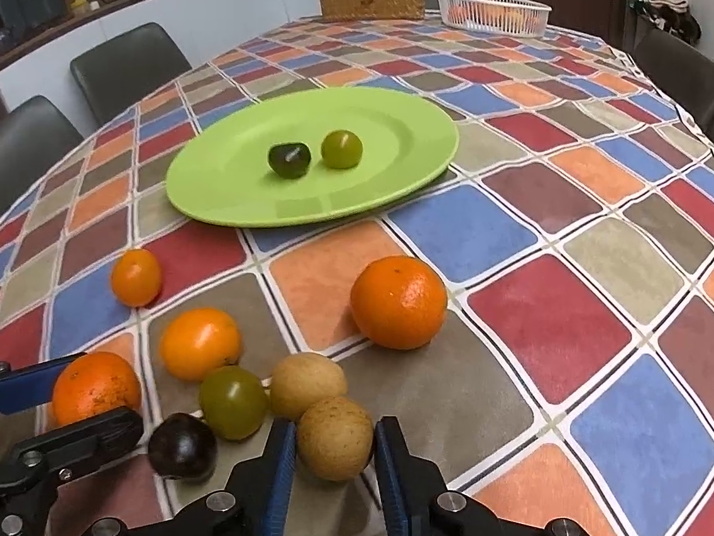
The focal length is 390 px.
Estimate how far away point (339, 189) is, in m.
0.237
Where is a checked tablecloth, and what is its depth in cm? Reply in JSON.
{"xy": [581, 281], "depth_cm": 17.5}
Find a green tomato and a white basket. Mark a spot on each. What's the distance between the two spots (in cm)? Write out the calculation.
Green tomato: at (233, 402), depth ≈ 13.8 cm
White basket: at (493, 11), depth ≈ 55.5 cm
Gap across the image ≈ 76.6 cm
Depth gap = 55.5 - 13.8 = 41.7 cm
Distance = sqrt(gap across the image^2 + depth gap^2) = sqrt(76.6^2 + 41.7^2) = 87.2 cm
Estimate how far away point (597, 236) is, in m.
0.194
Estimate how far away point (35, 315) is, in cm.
22.1
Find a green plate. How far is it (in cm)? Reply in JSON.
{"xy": [229, 193], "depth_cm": 24.8}
